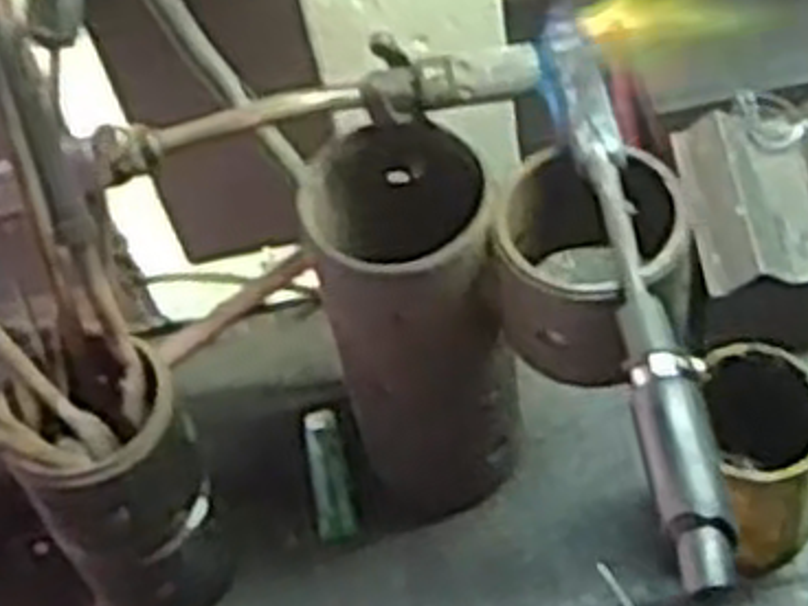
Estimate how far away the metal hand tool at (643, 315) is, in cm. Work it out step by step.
Edges: (558, 12), (721, 596)
Physical size across the view ≈ 26.1 cm
Size in pixels = √((721 - 558)² + (596 - 12)²) = 606 px
Focal length ≈ 1500 px
Distance = focal length · physical size / size in pixels = 1500 · 26.1 / 606 = 64.6 cm
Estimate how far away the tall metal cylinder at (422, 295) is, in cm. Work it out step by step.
Edges: (376, 120), (460, 514)
Physical size across the view ≈ 20.5 cm
Size in pixels = √((460 - 376)² + (514 - 120)²) = 403 px
Distance = focal length · physical size / size in pixels = 1500 · 20.5 / 403 = 76.3 cm
